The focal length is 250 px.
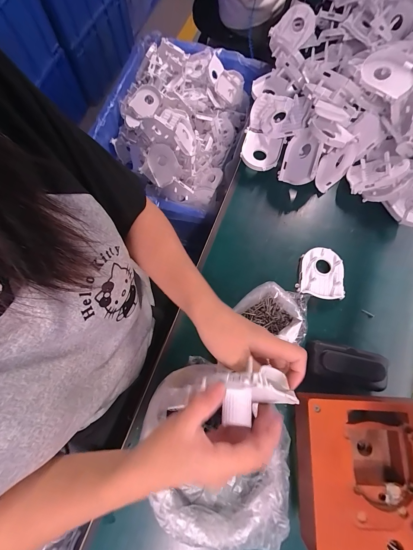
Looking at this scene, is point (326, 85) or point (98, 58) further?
point (98, 58)

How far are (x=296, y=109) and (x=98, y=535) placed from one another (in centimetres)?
64.2

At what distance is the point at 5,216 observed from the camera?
0.541ft

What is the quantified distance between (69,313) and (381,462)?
0.379m

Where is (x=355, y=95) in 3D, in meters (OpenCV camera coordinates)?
(0.225, -0.271, 0.376)

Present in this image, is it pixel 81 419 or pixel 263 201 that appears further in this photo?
pixel 263 201

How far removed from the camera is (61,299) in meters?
0.229

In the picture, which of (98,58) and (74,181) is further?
(98,58)

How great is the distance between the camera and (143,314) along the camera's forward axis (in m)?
0.405

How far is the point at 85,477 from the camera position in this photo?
0.784 ft

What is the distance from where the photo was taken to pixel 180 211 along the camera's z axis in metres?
0.575

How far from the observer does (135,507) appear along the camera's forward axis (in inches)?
11.77

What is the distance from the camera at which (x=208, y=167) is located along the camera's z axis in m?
0.621

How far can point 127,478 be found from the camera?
0.213 meters

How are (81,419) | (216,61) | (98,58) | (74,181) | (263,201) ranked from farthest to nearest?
(98,58)
(216,61)
(263,201)
(81,419)
(74,181)

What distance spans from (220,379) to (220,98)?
0.754 meters

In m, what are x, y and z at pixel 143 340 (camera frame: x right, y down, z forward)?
(-0.095, 0.100, 0.379)

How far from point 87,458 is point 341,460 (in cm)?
26.7

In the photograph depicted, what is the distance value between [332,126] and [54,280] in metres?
0.431

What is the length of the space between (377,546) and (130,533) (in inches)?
10.33

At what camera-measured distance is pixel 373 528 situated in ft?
0.798

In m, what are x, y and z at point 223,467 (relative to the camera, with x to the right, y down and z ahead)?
(0.013, 0.155, 0.201)

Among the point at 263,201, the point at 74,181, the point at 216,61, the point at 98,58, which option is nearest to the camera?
the point at 74,181
